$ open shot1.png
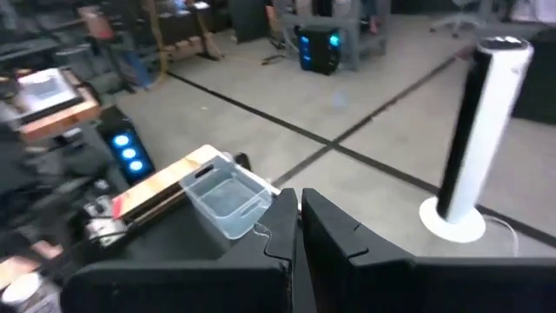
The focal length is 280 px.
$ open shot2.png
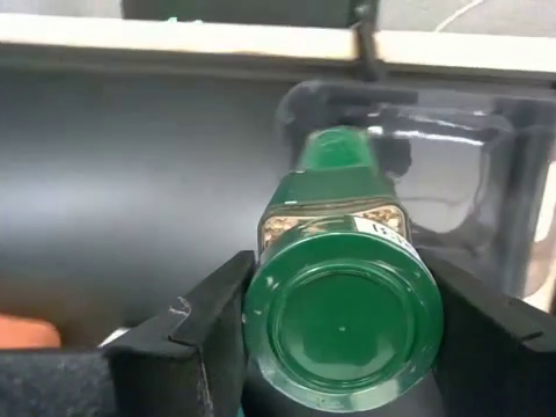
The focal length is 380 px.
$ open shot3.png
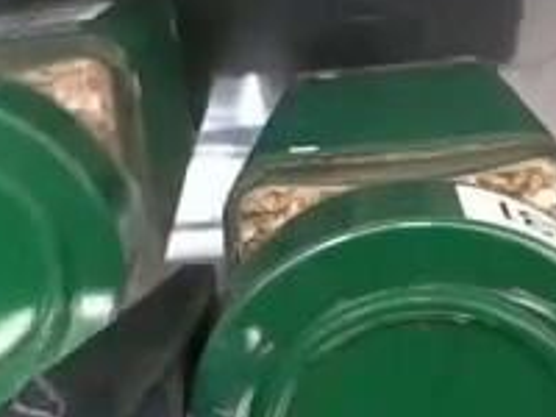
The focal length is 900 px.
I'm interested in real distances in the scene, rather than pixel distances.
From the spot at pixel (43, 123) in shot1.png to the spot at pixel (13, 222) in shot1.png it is 1.38 metres.
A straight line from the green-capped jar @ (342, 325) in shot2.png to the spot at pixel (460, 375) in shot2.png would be 0.03 metres long.
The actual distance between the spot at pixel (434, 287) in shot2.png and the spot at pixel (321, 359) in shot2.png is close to 0.03 metres.
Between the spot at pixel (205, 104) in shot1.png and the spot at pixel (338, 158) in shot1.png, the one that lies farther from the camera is the spot at pixel (205, 104) in shot1.png.
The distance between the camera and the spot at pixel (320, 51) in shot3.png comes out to 0.21 metres.
